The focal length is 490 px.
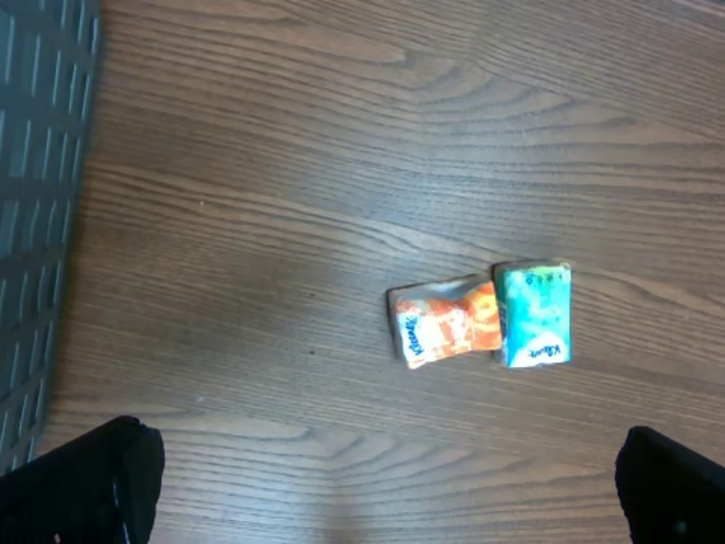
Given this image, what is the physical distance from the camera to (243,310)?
355 mm

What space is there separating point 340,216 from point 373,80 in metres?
0.098

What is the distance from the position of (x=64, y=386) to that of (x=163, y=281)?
3.99 inches

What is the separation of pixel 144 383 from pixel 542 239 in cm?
31.3

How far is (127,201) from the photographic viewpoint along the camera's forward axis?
33.9 centimetres

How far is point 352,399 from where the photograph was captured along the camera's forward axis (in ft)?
1.219

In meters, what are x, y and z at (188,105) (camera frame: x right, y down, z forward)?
(-0.117, -0.112, 0.335)

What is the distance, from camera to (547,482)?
0.397 m

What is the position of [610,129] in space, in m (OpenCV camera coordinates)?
(0.191, -0.110, 0.366)

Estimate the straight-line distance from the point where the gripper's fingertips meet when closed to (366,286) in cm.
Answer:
26.8

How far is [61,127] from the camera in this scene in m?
0.274

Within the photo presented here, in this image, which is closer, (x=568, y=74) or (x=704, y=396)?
(x=568, y=74)

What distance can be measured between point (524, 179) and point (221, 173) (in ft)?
0.723

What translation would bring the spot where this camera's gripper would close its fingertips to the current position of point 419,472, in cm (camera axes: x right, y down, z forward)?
(4.2, 12.4, 28.9)

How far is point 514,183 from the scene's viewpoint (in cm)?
36.4

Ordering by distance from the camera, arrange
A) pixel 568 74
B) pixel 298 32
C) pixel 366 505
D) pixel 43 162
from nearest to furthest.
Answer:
pixel 43 162 → pixel 298 32 → pixel 568 74 → pixel 366 505

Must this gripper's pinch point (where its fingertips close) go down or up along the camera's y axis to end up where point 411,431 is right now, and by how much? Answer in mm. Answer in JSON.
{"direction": "down", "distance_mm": 90}

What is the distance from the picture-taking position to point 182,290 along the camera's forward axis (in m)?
0.350

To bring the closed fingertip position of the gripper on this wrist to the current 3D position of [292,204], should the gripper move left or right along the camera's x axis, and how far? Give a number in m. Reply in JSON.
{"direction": "left", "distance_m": 0.053}

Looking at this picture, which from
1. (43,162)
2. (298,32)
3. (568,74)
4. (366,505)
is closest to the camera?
(43,162)

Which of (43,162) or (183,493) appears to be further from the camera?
(183,493)

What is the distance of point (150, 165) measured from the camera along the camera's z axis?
338 millimetres

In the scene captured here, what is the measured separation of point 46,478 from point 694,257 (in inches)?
17.67

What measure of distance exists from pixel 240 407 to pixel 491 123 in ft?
0.914

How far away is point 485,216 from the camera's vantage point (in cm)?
36.5

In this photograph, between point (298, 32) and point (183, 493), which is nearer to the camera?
point (298, 32)

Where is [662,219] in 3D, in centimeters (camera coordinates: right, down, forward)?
(24.0, -4.2, 38.0)
